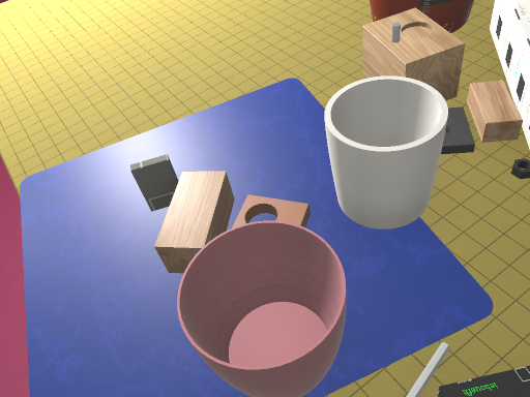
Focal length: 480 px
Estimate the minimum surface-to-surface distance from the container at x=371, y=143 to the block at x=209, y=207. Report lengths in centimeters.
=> 9 cm.
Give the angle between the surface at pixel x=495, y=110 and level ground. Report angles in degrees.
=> 0°.
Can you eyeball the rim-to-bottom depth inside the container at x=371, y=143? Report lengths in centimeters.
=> 9 cm.
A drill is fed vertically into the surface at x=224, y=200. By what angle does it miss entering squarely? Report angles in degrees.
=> 89°.
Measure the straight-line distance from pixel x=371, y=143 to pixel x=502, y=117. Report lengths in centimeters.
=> 12 cm.
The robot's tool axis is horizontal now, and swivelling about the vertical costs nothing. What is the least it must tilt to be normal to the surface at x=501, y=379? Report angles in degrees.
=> 67°.
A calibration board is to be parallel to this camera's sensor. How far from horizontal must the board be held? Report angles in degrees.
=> 43°.
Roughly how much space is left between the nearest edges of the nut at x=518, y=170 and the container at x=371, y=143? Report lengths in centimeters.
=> 7 cm.
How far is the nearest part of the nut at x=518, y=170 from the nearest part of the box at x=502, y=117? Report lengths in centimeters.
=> 3 cm.
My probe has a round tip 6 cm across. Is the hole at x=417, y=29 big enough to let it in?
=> No.
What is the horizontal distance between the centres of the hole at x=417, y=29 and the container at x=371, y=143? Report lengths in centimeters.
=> 17 cm.
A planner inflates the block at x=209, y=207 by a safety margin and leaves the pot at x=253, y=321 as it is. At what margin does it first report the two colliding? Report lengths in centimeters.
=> 4 cm.
